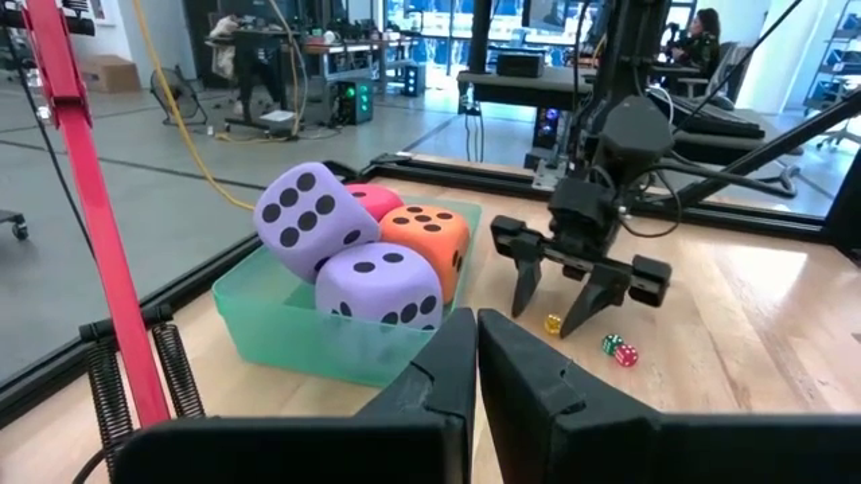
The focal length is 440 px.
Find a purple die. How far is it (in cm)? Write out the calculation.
Pixel: (312, 221)
Edge pixels: (277, 256), (347, 191)
Size in pixels = sqrt((347 - 277)^2 + (256 - 191)^2) = 96 px
Physical size: about 7.6 cm
Depth = focal length * physical size / size in pixels = 440 * 7.6 / 96 = 34.8 cm
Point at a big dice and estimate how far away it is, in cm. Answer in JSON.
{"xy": [425, 227], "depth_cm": 41.6}
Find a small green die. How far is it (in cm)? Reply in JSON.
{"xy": [614, 340], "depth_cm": 39.9}
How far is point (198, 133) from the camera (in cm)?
400.4
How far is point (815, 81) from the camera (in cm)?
438.3
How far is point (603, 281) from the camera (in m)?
0.399
